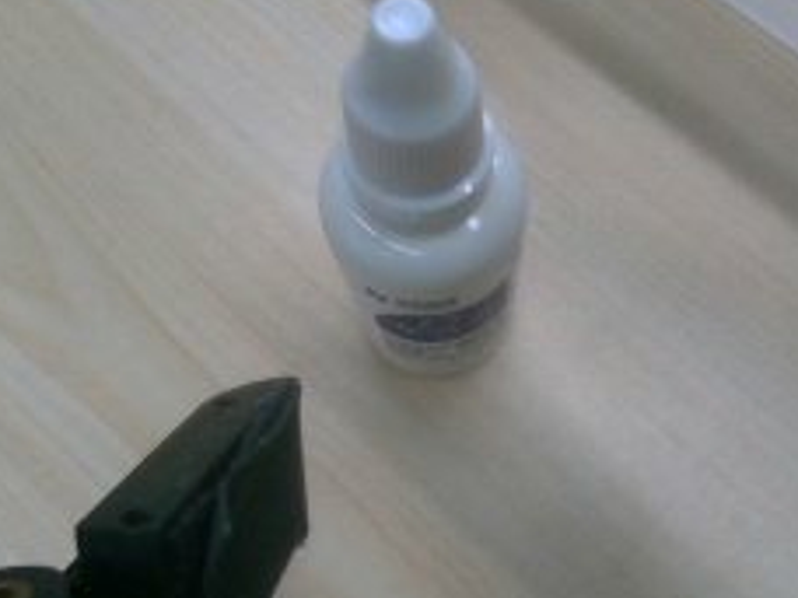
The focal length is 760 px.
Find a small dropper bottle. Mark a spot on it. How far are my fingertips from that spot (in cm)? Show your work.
Where the fingertips would meet: at (555, 429), depth ≈ 11.2 cm
Small dropper bottle: at (425, 197), depth ≈ 9.5 cm
Forward = object depth − fingertip depth = 9.5 − 11.2 = -1.7 cm
Right of the fingertips ≈ -1.8 cm
Down from the fingertips ≈ -3.0 cm
Total distance = √(forward² + right² + down²) = √((-1.7)² + (-1.8)² + (-3.0)²) = 3.9 cm
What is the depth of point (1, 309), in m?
0.154
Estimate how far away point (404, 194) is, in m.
0.094
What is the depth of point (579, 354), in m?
0.155
